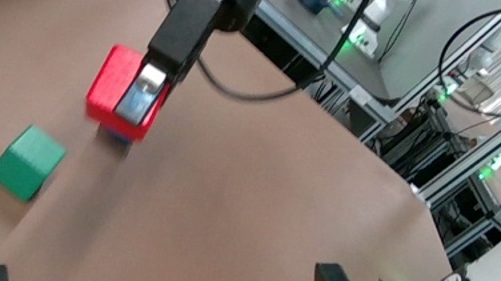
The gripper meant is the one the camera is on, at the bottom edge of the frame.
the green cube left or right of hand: Left.
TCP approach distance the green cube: 354 millimetres.
